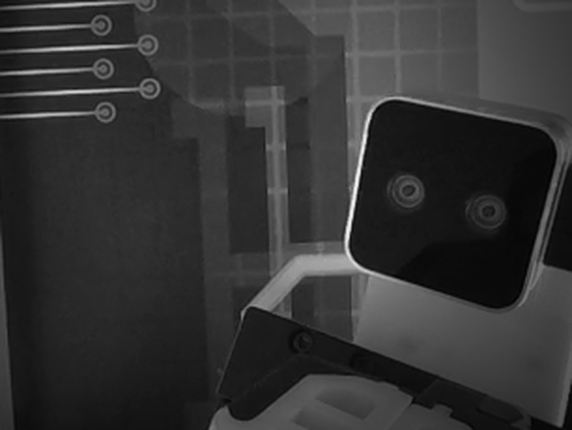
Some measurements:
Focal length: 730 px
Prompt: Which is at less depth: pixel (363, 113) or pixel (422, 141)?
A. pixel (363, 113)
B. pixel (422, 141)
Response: B

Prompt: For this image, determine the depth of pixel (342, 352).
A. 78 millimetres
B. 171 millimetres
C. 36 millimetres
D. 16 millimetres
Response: B

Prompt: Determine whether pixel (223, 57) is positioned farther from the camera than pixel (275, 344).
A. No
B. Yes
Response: B

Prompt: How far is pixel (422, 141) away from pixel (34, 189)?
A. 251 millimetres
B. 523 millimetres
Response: B

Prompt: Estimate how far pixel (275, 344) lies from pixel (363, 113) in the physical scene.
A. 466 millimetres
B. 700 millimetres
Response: A

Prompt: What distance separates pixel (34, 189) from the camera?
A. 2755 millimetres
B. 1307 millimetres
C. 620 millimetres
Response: C

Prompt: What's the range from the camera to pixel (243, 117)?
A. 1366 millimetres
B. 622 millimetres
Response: B

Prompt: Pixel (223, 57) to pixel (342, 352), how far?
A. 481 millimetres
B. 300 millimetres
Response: A

